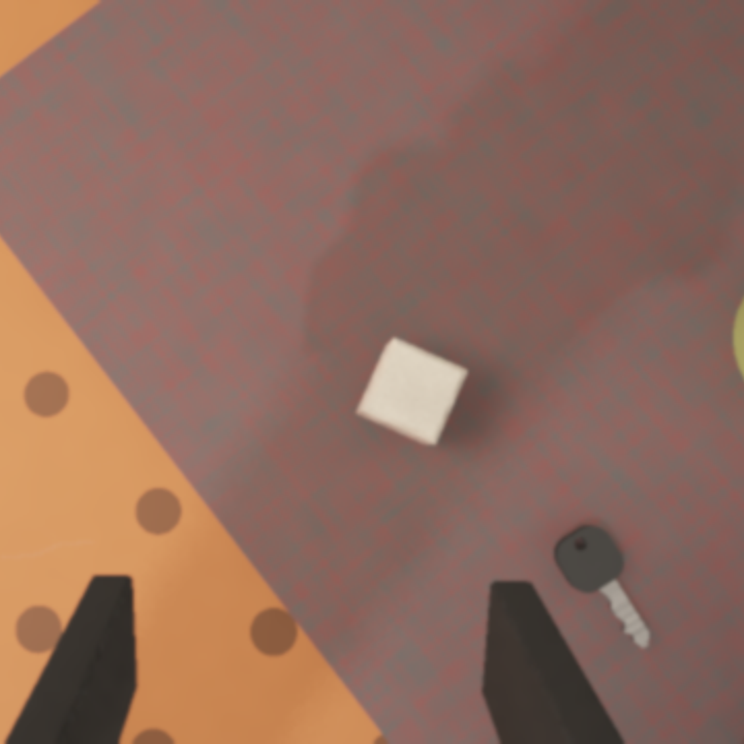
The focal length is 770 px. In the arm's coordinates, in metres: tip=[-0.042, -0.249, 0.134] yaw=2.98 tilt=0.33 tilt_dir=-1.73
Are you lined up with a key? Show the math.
Key: at (600, 573)
Going straight down, the gripper lands at: (305, 547)
Offset right in the picture ≈ 0.092 m
Offset up in the picture ≈ -0.006 m
Picture right, in the arm's axes = (cos(yaw), sin(yaw)) = (cos(2.98), sin(2.98)) = (-0.987, 0.161)
Picture up, in the arm's axes = (-sin(yaw), cos(yaw)) = (-0.161, -0.987)
Move = offset right × picture right + offset up × picture up = 0.092 × (-0.987, 0.161) + (-0.006) × (-0.161, -0.987) = (-0.090, 0.021) m
New position = tip + move = (-0.042, -0.249) + (-0.090, 0.021) = (-0.132, -0.228) m
Distance to move = √((-0.090)² + 0.021²) = 0.092 m
Lined up (within 0.02 m)? 0.092 ≥ 0.02, so no
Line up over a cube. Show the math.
Cube: at (412, 391)
Going straight down, the gripper lands at: (305, 547)
Offset right in the picture ≈ 0.031 m
Offset up in the picture ≈ 0.049 m
Picture right, in the arm's axes = (cos(yaw), sin(yaw)) = (cos(2.98), sin(2.98)) = (-0.987, 0.161)
Picture up, in the arm's axes = (-sin(yaw), cos(yaw)) = (-0.161, -0.987)
Move = offset right × picture right + offset up × picture up = 0.031 × (-0.987, 0.161) + 0.049 × (-0.161, -0.987) = (-0.038, -0.043) m
New position = tip + move = (-0.042, -0.249) + (-0.038, -0.043) = (-0.080, -0.292) m
Distance to move = √((-0.038)² + (-0.043)²) = 0.057 m
Lined up before the move (within 0.02 m)? 0.057 ≥ 0.02, so no
